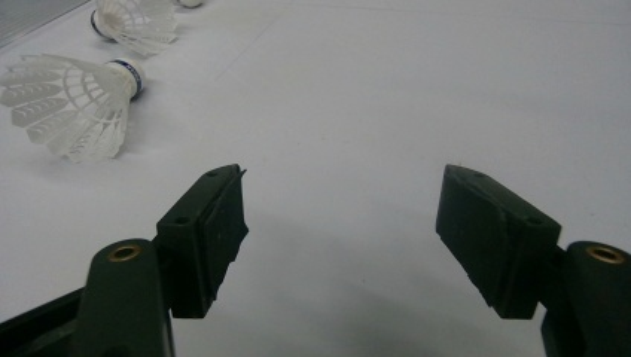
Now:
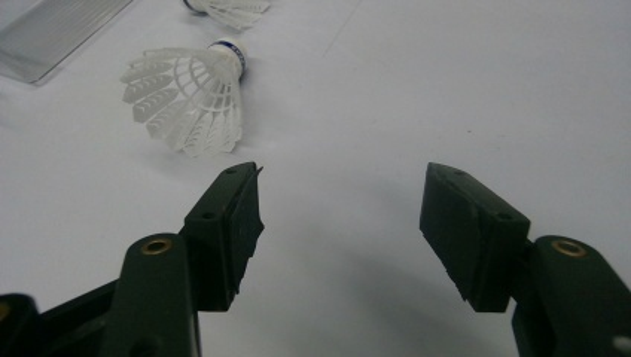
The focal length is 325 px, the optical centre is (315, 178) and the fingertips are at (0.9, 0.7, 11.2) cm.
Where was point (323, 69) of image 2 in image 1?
[214, 90]
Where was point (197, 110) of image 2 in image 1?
[87, 121]
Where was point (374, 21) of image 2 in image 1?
[265, 54]
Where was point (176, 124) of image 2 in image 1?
[62, 131]
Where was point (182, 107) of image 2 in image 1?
[71, 117]
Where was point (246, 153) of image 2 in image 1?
[130, 159]
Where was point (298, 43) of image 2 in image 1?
[196, 69]
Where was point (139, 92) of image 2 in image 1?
[20, 97]
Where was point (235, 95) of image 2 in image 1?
[124, 107]
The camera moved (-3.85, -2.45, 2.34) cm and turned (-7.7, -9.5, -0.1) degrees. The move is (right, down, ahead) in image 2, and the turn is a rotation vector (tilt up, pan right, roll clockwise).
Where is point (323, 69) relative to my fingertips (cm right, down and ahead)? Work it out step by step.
Same point in image 1: (214, 90)
Lens distortion: small
With the camera's turn undone = (214, 90) rotated by (7.7, 9.5, 0.1) degrees = (268, 45)
Disparity in x = 268 - 323 = -55 px
Pixels from centre = 268 - 315 = -47 px
Depth = (focal length × move right - pixels from centre × move ahead) / disparity = (325 × (-3.85) - (-47) × 2.34) / (-55) = (-1251.25 - (-109.98)) / (-55) = -1141.27 / (-55) = 20.8 cm
Right of the camera = (x - centre x) × depth / focal length = (323 - 315) × 20.8 / 325 = 0.5 cm
Down from the camera = (y - centre y) × depth / focal length = (69 - 178) × 20.8 / 325 = -7.0 cm
Offset = (right, down, depth) - fingertips = (0.5, -7.0, 20.8) - (0.9, 0.7, 11.2) = (-0.4, -7.7, 9.6) cm
Between the fingers? no
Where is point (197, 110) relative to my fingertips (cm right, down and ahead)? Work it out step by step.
Same point in image 1: (87, 121)
Lens distortion: small
With the camera's turn undone = (87, 121) rotated by (7.7, 9.5, 0.1) degrees = (154, 82)
Disparity in x = 154 - 197 = -43 px
Pixels from centre = 154 - 315 = -161 px
Depth = (focal length × move right - pixels from centre × move ahead) / disparity = (325 × (-3.85) - (-161) × 2.34) / (-43) = (-1251.25 - (-376.74)) / (-43) = -874.51 / (-43) = 20.3 cm
Right of the camera = (x - centre x) × depth / focal length = (197 - 315) × 20.3 / 325 = -7.4 cm
Down from the camera = (y - centre y) × depth / focal length = (110 - 178) × 20.3 / 325 = -4.2 cm
Offset = (right, down, depth) - fingertips = (-7.4, -4.2, 20.3) - (0.9, 0.7, 11.2) = (-8.3, -4.9, 9.1) cm
Between the fingers? no
